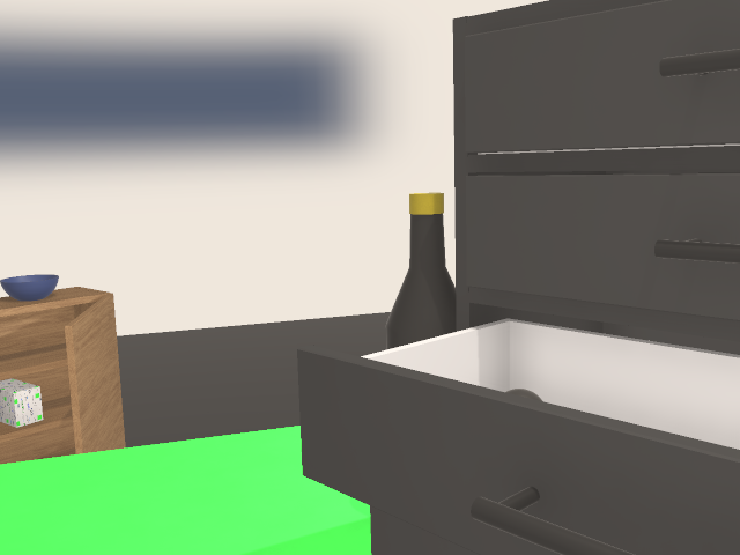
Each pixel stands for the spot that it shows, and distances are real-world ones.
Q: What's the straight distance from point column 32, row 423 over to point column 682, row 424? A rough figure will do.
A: 1640 mm
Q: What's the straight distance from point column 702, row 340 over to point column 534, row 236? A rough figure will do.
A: 254 mm
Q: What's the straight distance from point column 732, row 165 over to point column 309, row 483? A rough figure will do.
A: 519 mm
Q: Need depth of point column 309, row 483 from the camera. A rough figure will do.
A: 795 mm
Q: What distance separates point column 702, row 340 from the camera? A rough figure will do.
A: 708 mm
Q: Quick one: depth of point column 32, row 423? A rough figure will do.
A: 1804 mm
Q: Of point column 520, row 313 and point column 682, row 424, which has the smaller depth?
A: point column 682, row 424
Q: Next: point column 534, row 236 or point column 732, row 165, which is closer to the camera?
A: point column 732, row 165
